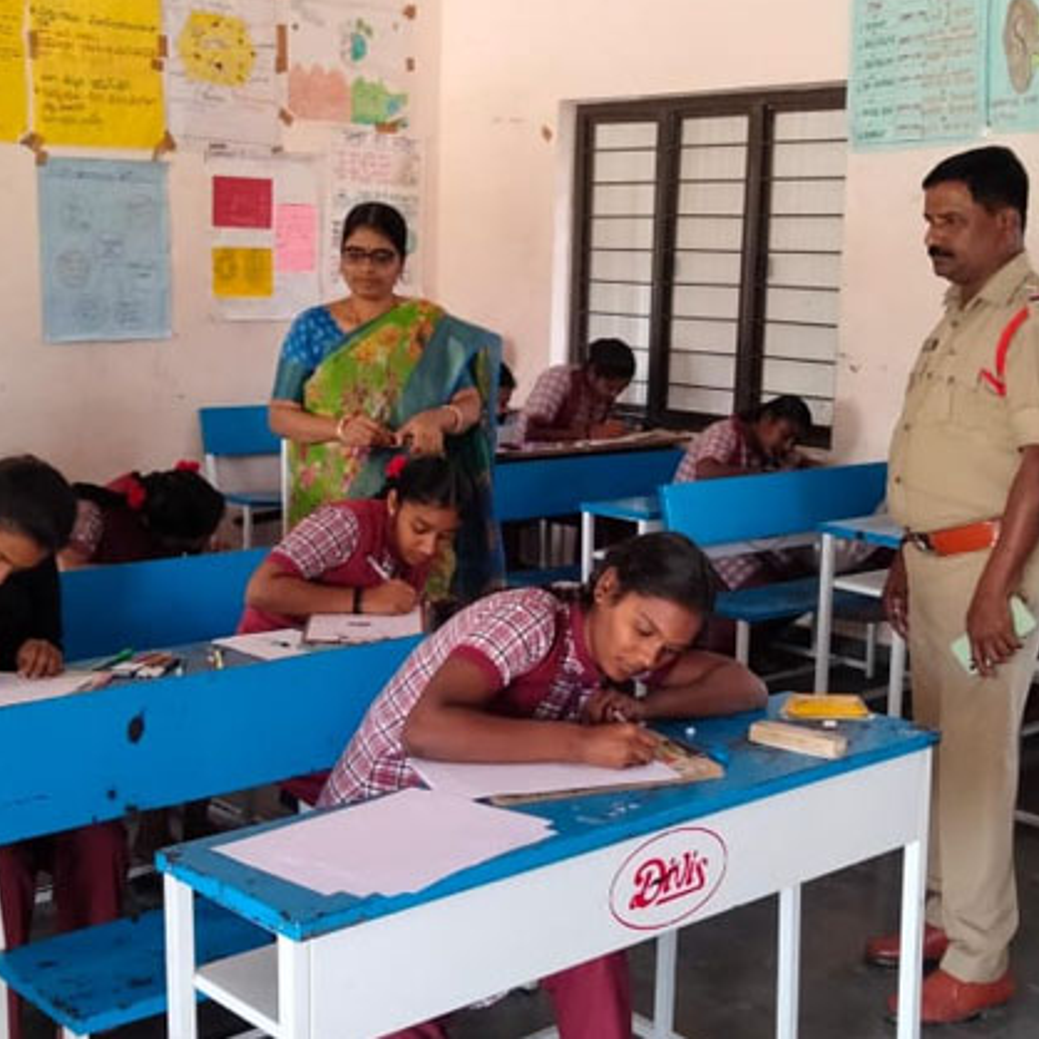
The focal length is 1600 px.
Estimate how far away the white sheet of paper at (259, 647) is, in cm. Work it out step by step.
Endpoints: (213, 643), (303, 634)
Physical size ≈ 15.1 cm
Size in pixels = sqrt((303 - 213)^2 + (643 - 634)^2) = 90 px
Depth = focal length * physical size / size in pixels = 1600 * 15.1 / 90 = 268.4 cm
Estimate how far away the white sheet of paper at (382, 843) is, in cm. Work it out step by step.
Endpoints: (212, 849), (552, 830)
Physical size ≈ 37.4 cm
Size in pixels = sqrt((552 - 212)^2 + (849 - 830)^2) = 341 px
Depth = focal length * physical size / size in pixels = 1600 * 37.4 / 341 = 175.5 cm
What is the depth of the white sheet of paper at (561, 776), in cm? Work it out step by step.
Endpoints: (416, 776), (680, 779)
Physical size ≈ 32.8 cm
Size in pixels = sqrt((680 - 416)^2 + (779 - 776)^2) = 264 px
Depth = focal length * physical size / size in pixels = 1600 * 32.8 / 264 = 198.8 cm
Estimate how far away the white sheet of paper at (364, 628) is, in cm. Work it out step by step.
Endpoints: (303, 632), (425, 623)
Physical size ≈ 21.7 cm
Size in pixels = sqrt((425 - 303)^2 + (632 - 623)^2) = 122 px
Depth = focal length * physical size / size in pixels = 1600 * 21.7 / 122 = 284.6 cm
